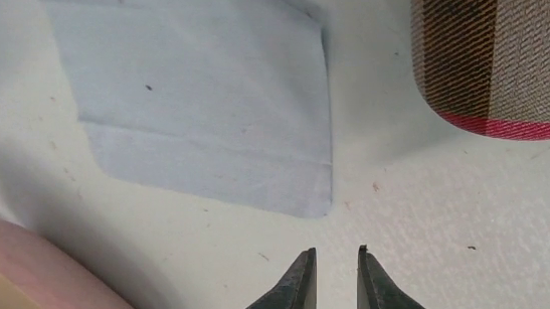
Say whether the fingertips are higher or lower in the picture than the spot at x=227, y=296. In the picture, the fingertips appear higher than the spot at x=227, y=296.
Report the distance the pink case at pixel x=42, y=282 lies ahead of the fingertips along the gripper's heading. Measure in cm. 3.4 cm.
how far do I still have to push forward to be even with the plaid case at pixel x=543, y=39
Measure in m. Still 0.013 m.
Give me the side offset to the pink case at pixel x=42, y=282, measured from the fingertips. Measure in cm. About 15.8 cm left, I think.
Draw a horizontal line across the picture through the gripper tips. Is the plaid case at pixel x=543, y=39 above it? Yes.
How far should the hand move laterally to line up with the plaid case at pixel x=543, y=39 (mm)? About 49 mm right, I think.
